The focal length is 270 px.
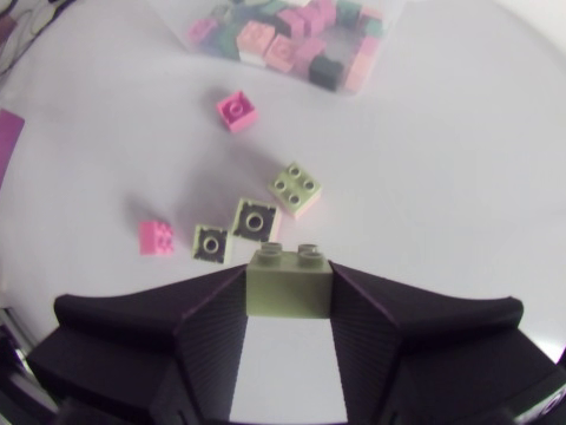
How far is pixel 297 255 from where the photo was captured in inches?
4.14

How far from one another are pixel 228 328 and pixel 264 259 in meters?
0.031

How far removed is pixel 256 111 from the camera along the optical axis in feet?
0.810

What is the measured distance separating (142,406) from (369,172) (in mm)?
253

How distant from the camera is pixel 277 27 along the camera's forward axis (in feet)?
0.629

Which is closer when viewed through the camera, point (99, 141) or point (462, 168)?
point (462, 168)

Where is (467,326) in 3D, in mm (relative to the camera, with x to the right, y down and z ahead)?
(32, 20, 35)

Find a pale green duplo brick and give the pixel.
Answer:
[290, 292]

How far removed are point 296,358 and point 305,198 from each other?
0.486 feet

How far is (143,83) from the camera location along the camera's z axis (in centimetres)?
29.3

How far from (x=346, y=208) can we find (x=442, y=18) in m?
0.352

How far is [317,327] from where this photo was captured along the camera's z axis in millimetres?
229

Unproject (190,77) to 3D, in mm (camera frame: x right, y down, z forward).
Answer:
(-115, -164, 286)

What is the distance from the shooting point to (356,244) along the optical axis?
0.238m

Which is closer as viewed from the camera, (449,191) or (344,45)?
(344,45)

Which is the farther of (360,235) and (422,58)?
(422,58)

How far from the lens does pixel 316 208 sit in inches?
9.71

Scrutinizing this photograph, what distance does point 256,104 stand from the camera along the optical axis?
27.0 centimetres
